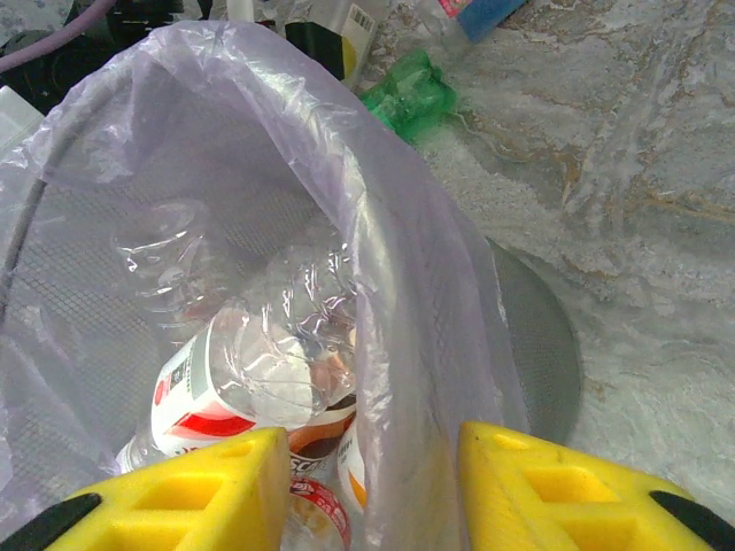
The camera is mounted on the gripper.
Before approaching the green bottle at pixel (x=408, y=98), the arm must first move 3 cm to the right and 5 cm up.
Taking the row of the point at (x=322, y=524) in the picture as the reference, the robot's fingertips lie above it.
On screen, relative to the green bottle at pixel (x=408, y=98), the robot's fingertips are lower.
